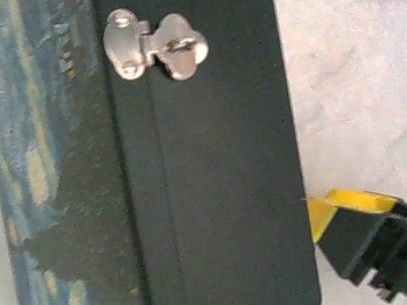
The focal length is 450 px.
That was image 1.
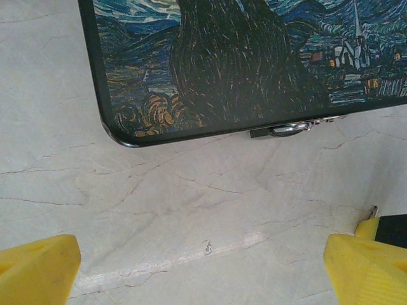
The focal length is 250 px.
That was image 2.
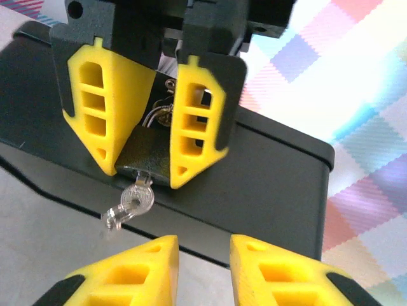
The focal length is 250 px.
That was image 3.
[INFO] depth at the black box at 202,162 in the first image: 16.6 centimeters.
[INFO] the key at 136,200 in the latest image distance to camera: 12.3 centimeters.
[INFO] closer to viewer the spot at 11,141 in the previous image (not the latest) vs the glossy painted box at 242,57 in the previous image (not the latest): The glossy painted box at 242,57 in the previous image (not the latest).
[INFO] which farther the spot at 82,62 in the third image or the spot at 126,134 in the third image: The spot at 126,134 in the third image.
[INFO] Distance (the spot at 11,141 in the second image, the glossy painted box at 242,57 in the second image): 15.8 centimeters.
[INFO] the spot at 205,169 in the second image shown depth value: 20.4 centimeters.
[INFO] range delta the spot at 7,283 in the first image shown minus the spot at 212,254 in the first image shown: 12.3 centimeters.
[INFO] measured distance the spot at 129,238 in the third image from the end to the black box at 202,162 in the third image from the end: 3.8 centimeters.
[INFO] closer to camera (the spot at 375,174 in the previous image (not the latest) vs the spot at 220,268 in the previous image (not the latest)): The spot at 220,268 in the previous image (not the latest).
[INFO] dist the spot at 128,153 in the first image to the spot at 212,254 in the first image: 4.7 centimeters.
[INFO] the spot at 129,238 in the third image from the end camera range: 15.0 centimeters.
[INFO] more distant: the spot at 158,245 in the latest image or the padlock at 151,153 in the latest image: The padlock at 151,153 in the latest image.
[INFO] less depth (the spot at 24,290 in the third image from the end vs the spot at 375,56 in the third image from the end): The spot at 24,290 in the third image from the end.
